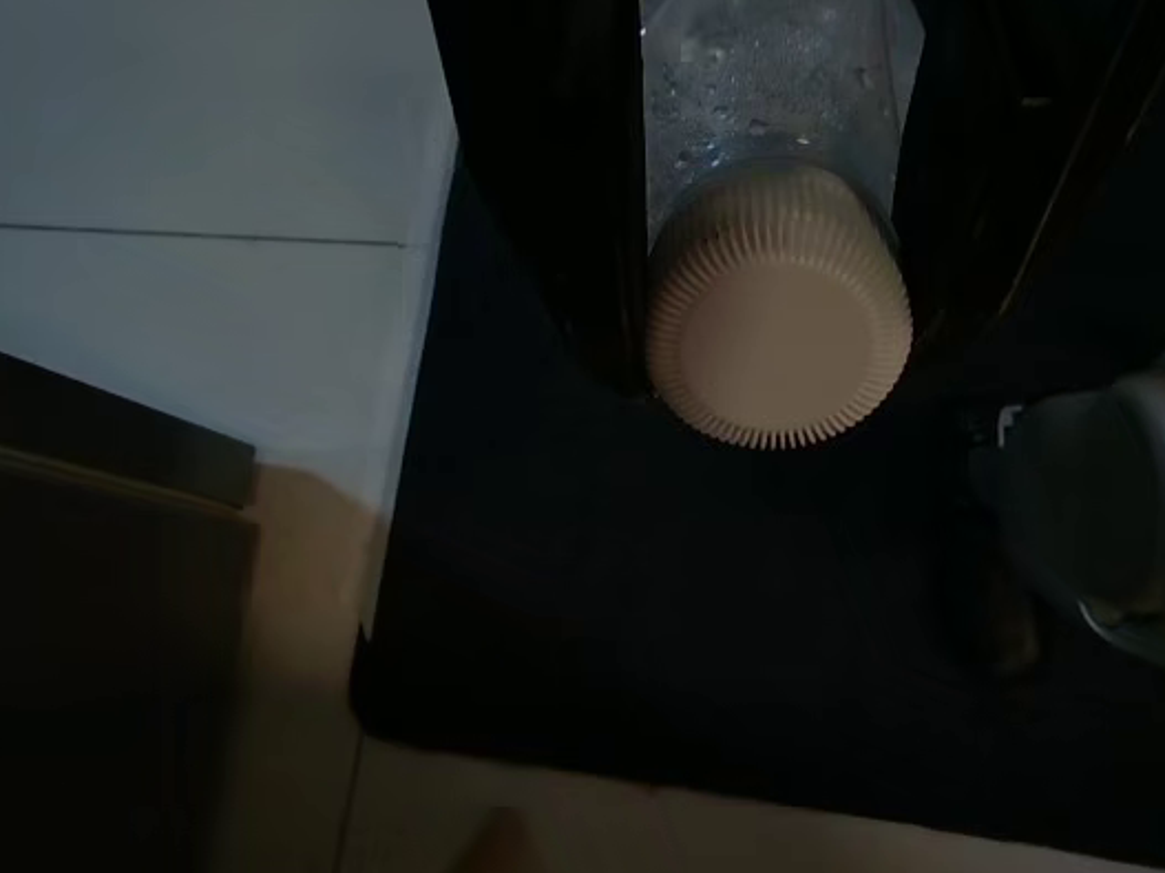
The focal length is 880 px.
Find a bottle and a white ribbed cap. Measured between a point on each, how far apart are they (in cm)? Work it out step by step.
Bottle: pixel (777, 56), depth: about 9.2 cm
White ribbed cap: pixel (777, 319), depth: about 8.1 cm
Offset across the image: about 3.0 cm
Depth offset = 9.2 - 8.1 = 1.1 cm
Total distance = sqrt(offset across the image^2 + depth offset^2) = sqrt(3.0^2 + 1.1^2) = 3.2 cm
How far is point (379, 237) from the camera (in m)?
0.638
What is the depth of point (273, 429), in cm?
62.4
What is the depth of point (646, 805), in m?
0.570
